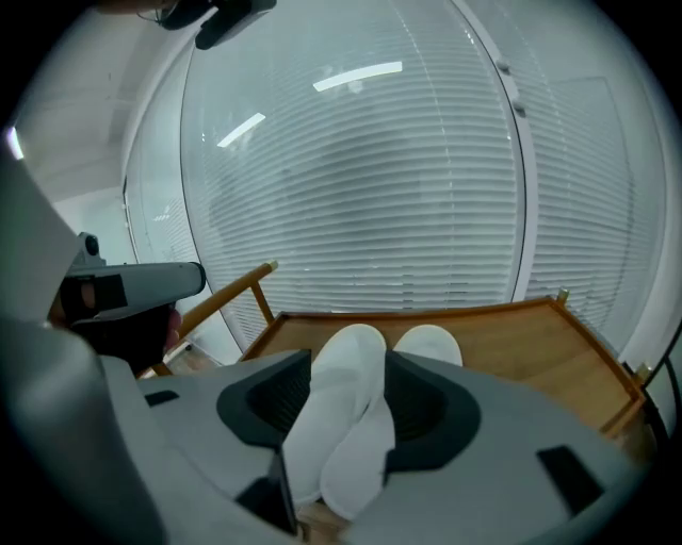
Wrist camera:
<question>is the spot at pixel (369, 240) nearer to camera compared to the spot at pixel (258, 217)</question>
<answer>Yes</answer>
<question>Which has the larger distance to the camera, the spot at pixel (445, 182) or the spot at pixel (371, 276)?</question>
<answer>The spot at pixel (371, 276)</answer>
<question>What is the depth separation between the spot at pixel (327, 293) and the spot at pixel (222, 327), the farther of the two? A rough figure will do.</question>
<answer>27 centimetres</answer>
<question>what depth is the spot at pixel (287, 237) at
A rough figure will do.</question>
<answer>41 centimetres</answer>
<question>The spot at pixel (222, 327) to the spot at pixel (287, 237), how far? A rough figure will do.</question>
<answer>70 centimetres</answer>
